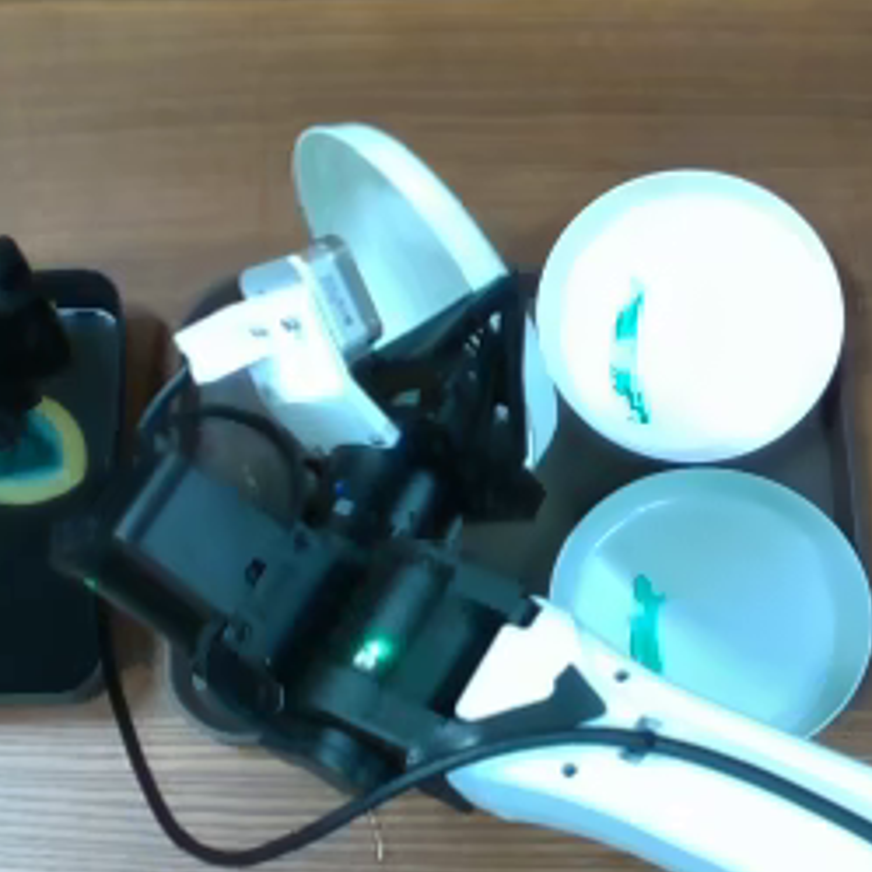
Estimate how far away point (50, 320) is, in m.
0.72
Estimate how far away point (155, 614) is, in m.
0.55
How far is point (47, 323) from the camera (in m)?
0.72
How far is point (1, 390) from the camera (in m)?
0.71
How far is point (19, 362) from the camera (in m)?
0.71
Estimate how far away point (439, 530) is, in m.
0.61
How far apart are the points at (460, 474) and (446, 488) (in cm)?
0.8
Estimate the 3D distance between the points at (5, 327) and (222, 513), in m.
0.24
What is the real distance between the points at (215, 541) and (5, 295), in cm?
25.4
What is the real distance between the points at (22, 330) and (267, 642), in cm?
25.7
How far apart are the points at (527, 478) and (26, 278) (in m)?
0.27
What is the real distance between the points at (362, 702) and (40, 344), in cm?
30.5
